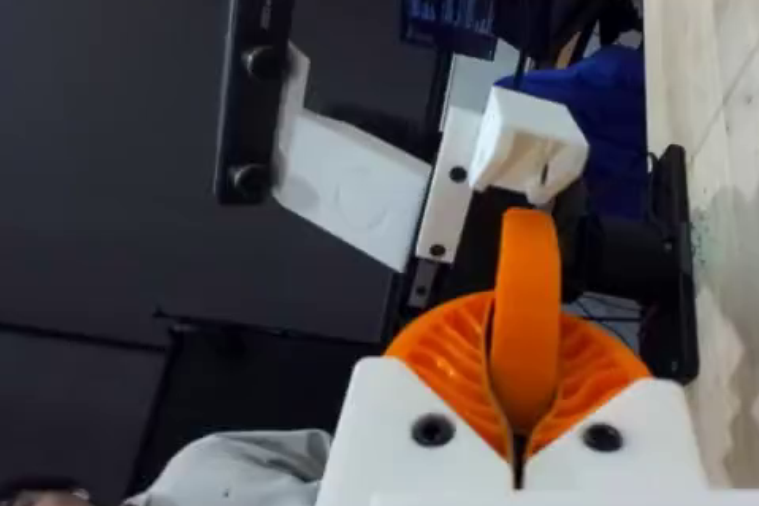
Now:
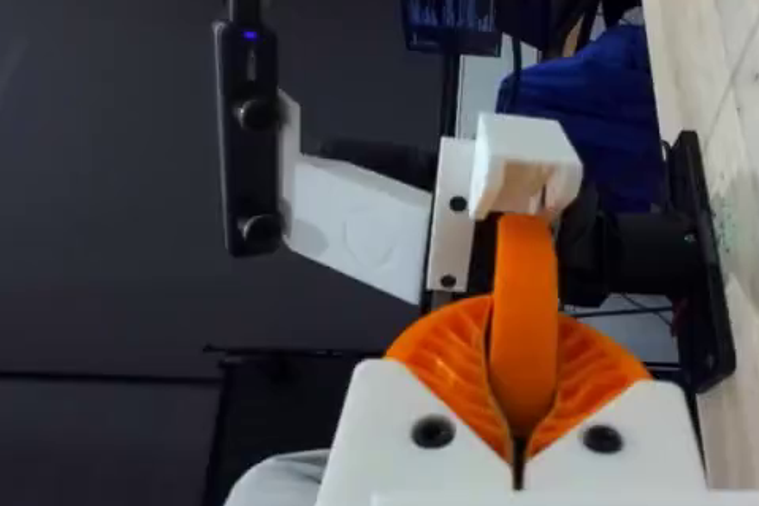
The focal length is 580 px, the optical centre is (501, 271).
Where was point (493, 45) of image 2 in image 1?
[487, 49]
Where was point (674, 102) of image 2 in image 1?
[665, 117]
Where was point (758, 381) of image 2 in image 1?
[718, 388]
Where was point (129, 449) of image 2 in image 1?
[60, 408]
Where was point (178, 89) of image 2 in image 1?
[160, 46]
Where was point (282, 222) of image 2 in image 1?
[275, 176]
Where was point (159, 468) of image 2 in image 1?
[90, 431]
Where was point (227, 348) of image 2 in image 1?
[179, 315]
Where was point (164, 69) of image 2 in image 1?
[148, 23]
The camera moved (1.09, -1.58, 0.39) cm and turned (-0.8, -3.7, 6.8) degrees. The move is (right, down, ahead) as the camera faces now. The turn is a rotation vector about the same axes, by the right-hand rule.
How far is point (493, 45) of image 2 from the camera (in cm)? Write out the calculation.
In image 1: (487, 49)
Lens distortion: small
With the camera's turn undone = (487, 49) rotated by (0.8, 3.7, -6.8) degrees = (498, 41)
Parallax in x = 498 - 493 = 5 px, too small to triangulate
Depth by eye ≈ 130.1 cm
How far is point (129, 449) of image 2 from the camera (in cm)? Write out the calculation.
In image 1: (60, 408)
Lens distortion: small
With the camera's turn undone = (60, 408) rotated by (0.8, 3.7, -6.8) degrees = (135, 440)
Parallax in y = 440 - 449 = -9 px, too small to triangulate
Depth by eye ≈ 119.4 cm
